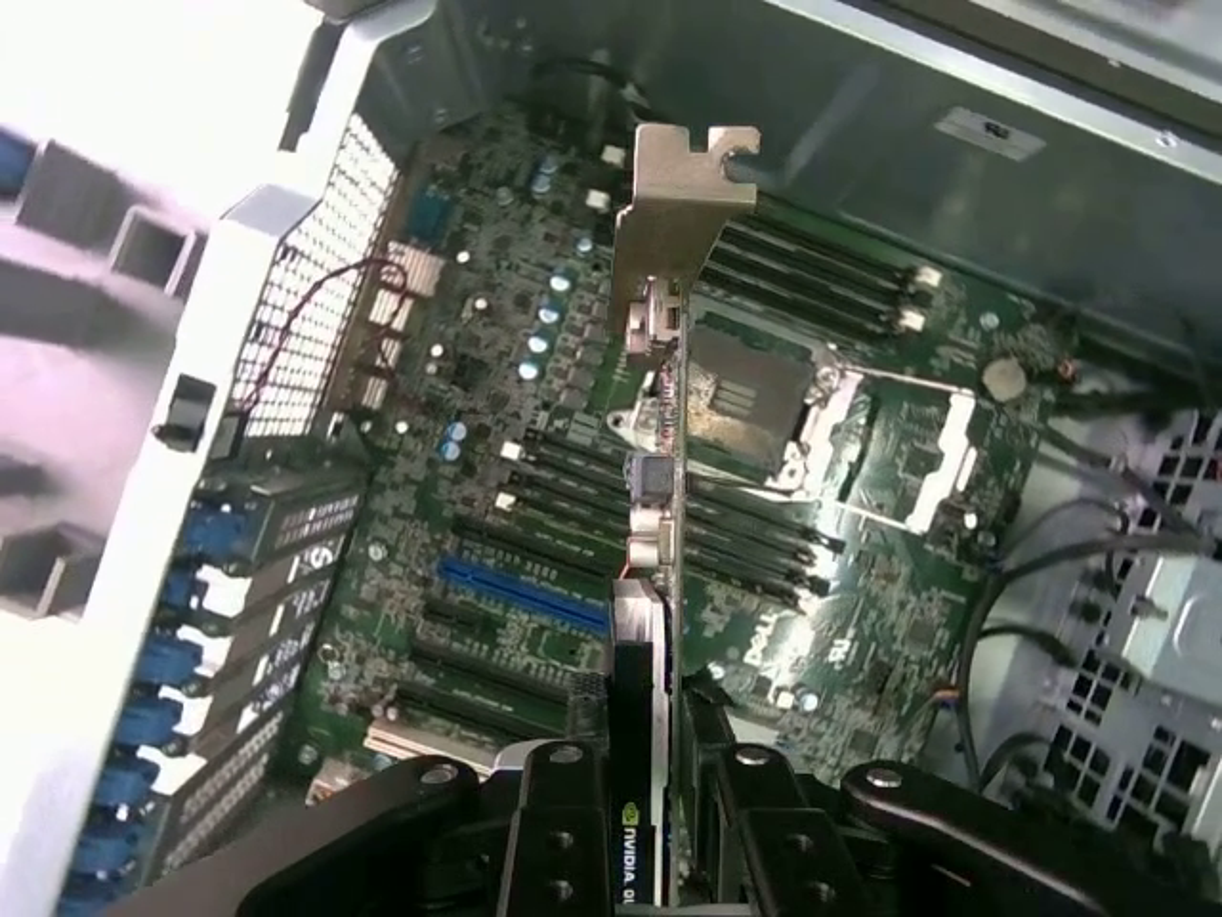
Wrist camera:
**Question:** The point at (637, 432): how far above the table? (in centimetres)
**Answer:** Roughly 1.8 cm

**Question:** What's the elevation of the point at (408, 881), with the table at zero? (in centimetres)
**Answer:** Roughly 26.7 cm

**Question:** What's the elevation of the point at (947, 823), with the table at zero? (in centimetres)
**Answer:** Roughly 27.1 cm

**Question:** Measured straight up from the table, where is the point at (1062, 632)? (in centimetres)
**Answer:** Roughly 0.0 cm

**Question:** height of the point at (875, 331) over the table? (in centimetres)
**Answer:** Roughly 2.0 cm

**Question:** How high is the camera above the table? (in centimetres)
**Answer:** Roughly 35.8 cm

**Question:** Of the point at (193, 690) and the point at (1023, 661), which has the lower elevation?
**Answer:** The point at (1023, 661)

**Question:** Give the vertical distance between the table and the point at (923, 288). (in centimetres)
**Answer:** Roughly 3.3 cm

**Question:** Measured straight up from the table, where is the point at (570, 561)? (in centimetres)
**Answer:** Roughly 1.9 cm

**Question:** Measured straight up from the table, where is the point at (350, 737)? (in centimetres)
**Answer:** Roughly 1.5 cm

